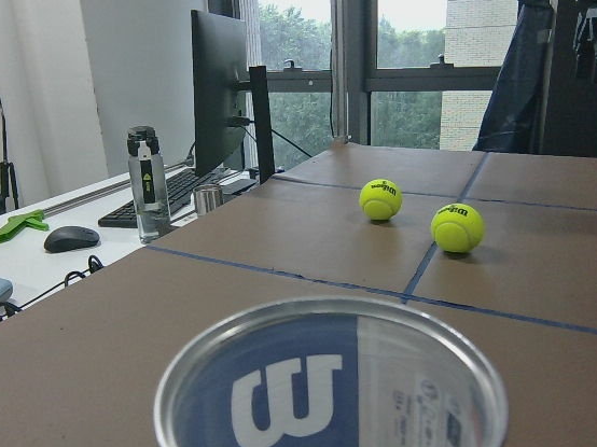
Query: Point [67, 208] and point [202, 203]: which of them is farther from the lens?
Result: point [67, 208]
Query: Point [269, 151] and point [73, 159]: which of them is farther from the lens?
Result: point [73, 159]
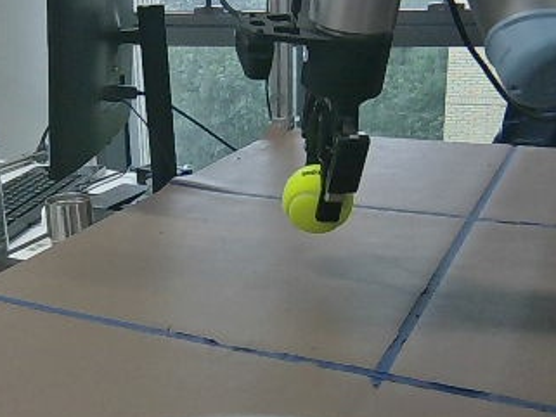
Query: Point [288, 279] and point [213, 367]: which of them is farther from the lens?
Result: point [288, 279]
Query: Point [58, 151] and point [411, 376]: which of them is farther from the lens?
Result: point [58, 151]
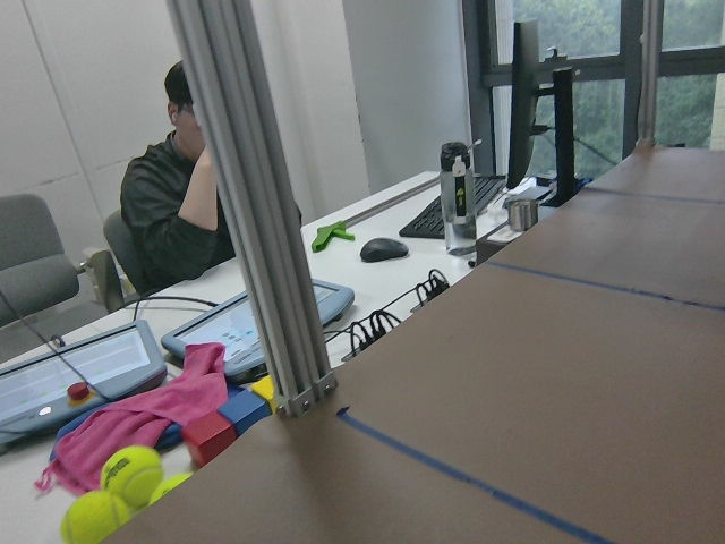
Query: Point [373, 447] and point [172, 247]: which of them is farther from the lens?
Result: point [172, 247]
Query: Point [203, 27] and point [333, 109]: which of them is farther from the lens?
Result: point [333, 109]
